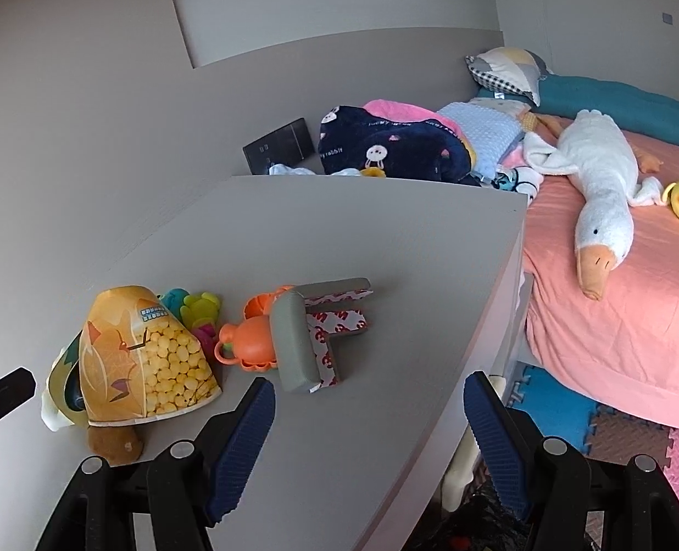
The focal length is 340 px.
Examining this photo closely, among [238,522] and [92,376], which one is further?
[92,376]

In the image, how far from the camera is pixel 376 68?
84.1 cm

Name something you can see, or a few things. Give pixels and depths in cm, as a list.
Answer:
- bag [143, 359]: 18.0 cm

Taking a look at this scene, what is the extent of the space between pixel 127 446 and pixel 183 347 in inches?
3.18

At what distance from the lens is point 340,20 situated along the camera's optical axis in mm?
690

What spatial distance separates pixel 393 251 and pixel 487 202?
11.5 centimetres

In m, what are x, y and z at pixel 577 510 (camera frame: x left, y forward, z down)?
(-0.048, 0.044, 0.049)

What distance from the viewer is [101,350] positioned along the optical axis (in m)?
0.174

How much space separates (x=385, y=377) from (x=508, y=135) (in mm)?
923

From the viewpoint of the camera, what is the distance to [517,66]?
130.9 centimetres

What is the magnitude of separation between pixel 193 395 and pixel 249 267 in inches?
5.97

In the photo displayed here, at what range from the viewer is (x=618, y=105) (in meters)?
1.061

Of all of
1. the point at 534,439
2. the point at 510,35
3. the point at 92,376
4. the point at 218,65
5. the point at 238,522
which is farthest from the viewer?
the point at 510,35

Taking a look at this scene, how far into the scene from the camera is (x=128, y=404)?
0.173 m

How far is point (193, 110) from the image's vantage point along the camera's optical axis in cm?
48.6

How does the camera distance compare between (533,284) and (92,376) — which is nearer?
(92,376)

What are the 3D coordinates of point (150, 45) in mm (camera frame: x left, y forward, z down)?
(309, 379, -367)

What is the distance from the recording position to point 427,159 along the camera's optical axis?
0.526 metres
